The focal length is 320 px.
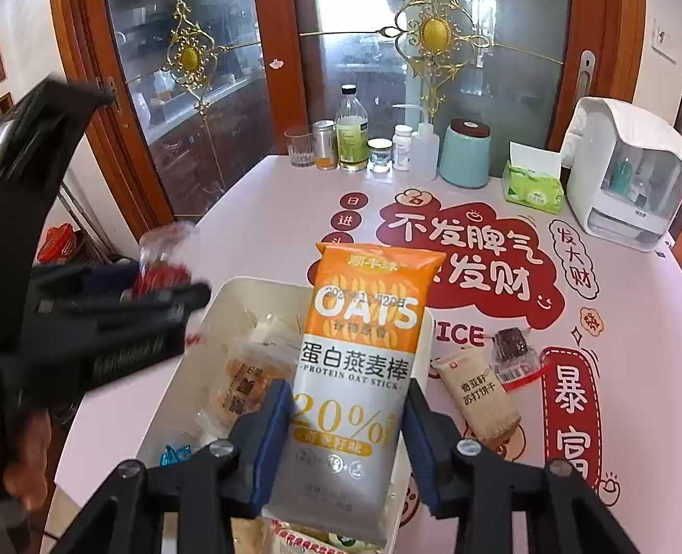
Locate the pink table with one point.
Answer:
(657,362)

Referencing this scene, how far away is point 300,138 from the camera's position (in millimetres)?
700

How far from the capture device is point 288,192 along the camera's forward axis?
0.665m

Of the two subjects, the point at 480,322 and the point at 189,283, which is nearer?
the point at 189,283

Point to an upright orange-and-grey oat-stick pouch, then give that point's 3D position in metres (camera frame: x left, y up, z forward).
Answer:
(358, 378), at (-0.006, -0.035, 0.107)

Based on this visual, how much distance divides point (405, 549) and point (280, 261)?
44.2 centimetres

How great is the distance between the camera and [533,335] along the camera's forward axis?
1.265ft

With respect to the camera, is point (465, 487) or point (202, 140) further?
point (202, 140)

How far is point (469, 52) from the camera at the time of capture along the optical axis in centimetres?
52.7

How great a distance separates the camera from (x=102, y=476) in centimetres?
26.9

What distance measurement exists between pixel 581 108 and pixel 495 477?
0.735 m

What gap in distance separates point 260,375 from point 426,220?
411 millimetres

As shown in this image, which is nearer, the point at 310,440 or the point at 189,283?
the point at 310,440

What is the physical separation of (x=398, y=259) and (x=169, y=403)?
11.05 inches

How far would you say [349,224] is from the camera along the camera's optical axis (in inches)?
22.52

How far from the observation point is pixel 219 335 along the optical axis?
0.358 meters

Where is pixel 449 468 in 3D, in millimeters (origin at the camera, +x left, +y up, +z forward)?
(-28, -49, 68)

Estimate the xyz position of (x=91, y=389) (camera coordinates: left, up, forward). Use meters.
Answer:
(0.082, -0.035, 0.076)

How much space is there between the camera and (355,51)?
59.7 cm
